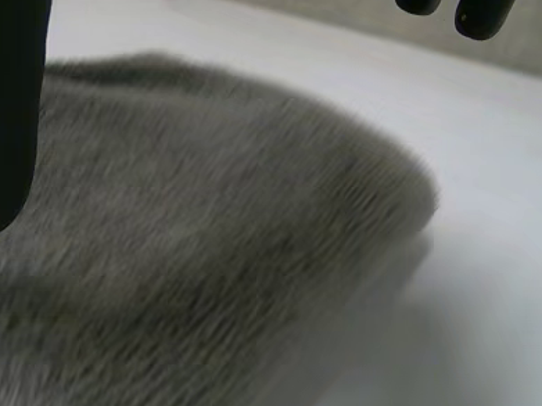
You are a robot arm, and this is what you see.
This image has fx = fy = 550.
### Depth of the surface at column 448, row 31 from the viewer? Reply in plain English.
About 66.5 centimetres from the camera.

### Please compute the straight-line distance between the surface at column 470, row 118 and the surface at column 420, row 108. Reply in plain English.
About 4.3 centimetres apart.

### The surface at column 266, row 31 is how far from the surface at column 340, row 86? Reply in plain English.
I'd say 22.0 centimetres.

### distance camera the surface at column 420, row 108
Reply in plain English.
The depth is 48.7 centimetres.

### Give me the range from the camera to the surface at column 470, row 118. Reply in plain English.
It's 47.7 centimetres away.

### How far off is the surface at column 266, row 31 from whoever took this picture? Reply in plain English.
Around 69.7 centimetres.

